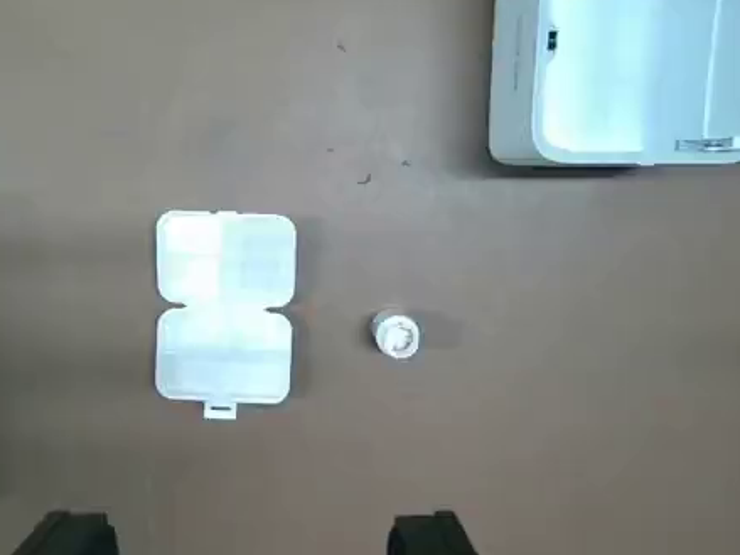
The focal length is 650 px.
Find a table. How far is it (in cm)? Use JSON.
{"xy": [4, 78], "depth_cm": 50.9}
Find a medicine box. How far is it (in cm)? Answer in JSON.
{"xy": [226, 307], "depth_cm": 53.2}
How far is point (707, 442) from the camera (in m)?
0.570
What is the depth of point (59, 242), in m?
0.534
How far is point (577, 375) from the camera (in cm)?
55.8
